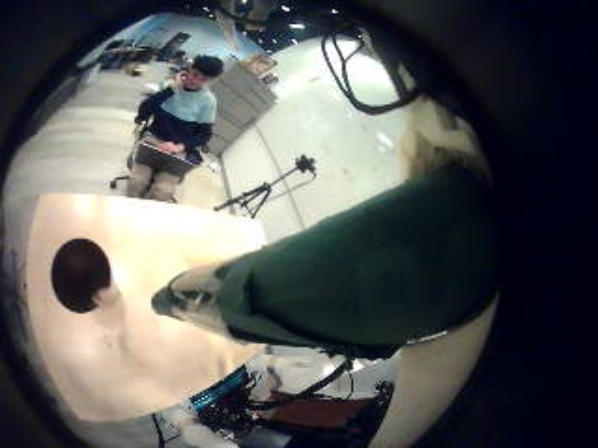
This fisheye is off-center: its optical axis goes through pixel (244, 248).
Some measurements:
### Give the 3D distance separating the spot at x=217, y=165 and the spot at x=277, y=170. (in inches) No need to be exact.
Approximately 47 in

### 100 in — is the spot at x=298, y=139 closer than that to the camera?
Yes

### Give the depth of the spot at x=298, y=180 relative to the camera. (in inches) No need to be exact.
Approximately 51 in

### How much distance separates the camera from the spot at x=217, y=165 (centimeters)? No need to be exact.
Approximately 212 cm

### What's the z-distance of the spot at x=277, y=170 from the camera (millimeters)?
Approximately 1441 mm

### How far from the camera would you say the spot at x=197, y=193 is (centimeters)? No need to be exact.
Approximately 157 cm

